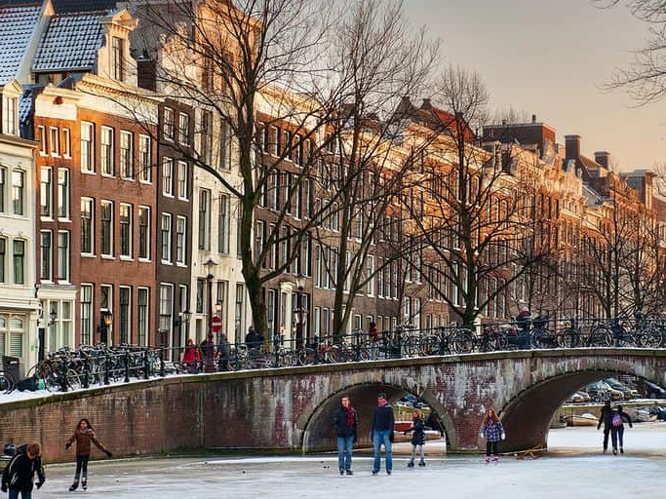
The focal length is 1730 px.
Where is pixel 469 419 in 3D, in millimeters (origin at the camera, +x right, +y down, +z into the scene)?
(4087, 5094, 51905)

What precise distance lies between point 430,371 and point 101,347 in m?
9.87

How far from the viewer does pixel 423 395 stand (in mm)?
52487

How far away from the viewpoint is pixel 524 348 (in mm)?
52029

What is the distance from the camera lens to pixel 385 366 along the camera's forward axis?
173ft

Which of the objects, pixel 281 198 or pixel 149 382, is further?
pixel 281 198

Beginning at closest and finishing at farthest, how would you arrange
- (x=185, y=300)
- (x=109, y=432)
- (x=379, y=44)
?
(x=109, y=432)
(x=379, y=44)
(x=185, y=300)

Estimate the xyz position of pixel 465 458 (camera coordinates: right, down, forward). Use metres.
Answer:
(3.76, 5.93, 49.17)

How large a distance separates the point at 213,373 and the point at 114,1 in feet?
66.9

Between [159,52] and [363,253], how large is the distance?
11.9m

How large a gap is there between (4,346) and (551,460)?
1959cm

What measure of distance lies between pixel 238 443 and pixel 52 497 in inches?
797

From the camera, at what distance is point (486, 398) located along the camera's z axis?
51823 millimetres

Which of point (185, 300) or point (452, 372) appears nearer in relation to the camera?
point (452, 372)

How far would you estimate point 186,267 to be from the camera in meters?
67.5

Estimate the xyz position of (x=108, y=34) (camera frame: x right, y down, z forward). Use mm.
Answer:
(-8156, -7821, 63149)

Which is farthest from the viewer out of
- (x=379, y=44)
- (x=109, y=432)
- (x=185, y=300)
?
(x=185, y=300)

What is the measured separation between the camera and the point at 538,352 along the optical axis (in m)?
51.5

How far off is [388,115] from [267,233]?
1586 cm

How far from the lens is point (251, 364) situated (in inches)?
2129

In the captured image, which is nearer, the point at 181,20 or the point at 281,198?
the point at 181,20

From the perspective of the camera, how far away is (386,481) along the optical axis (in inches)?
1501

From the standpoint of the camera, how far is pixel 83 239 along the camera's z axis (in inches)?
2401
